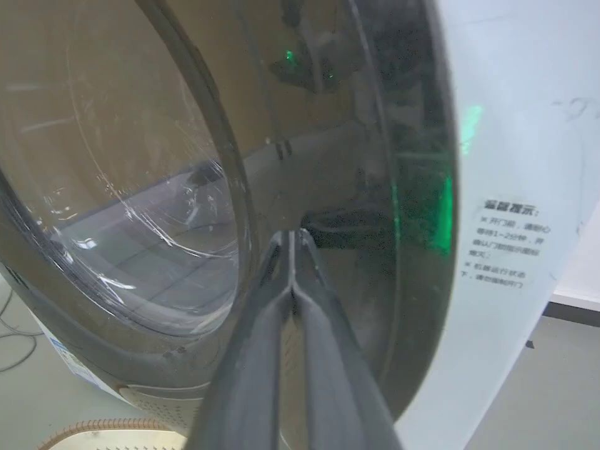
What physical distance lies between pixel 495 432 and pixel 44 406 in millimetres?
805

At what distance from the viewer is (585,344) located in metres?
0.659

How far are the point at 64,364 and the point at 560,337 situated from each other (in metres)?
1.072

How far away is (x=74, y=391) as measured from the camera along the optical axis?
1.829 ft

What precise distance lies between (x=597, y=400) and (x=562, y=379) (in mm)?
59

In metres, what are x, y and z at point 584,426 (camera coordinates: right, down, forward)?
(0.491, 0.348, 0.517)

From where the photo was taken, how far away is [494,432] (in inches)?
20.17

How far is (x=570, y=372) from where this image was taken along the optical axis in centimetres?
60.5

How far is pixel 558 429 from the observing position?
516 mm

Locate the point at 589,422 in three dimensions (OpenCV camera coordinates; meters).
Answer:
(0.504, 0.344, 0.522)

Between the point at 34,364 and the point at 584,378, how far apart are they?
1115mm

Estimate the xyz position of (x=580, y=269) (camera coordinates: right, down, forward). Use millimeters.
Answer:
(589, 93, 647)

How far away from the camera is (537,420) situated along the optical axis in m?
0.528

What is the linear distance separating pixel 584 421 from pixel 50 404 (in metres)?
0.962

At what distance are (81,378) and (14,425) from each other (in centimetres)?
12.3

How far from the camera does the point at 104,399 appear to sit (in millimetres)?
546

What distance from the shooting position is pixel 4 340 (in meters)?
0.649

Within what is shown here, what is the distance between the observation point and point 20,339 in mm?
656
